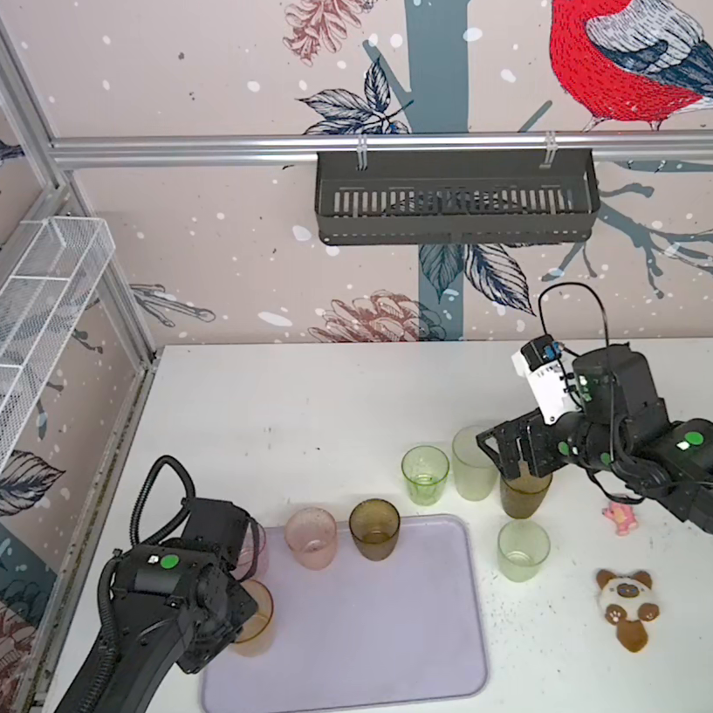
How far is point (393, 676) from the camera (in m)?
0.83
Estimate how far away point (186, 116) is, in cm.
91.4
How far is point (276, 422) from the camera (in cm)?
112.7
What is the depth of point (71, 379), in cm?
103.8
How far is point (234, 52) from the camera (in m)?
0.87
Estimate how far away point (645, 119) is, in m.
0.94
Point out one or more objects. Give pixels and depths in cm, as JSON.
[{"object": "pale green short glass", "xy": [522, 545], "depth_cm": 94.1}, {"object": "brown white bear toy", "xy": [629, 601], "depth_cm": 87.6}, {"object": "black hanging wire basket", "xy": [362, 196], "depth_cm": 95.3}]
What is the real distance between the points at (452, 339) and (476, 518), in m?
0.41
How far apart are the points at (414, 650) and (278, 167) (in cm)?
74.4
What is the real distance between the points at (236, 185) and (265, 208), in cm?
5.6
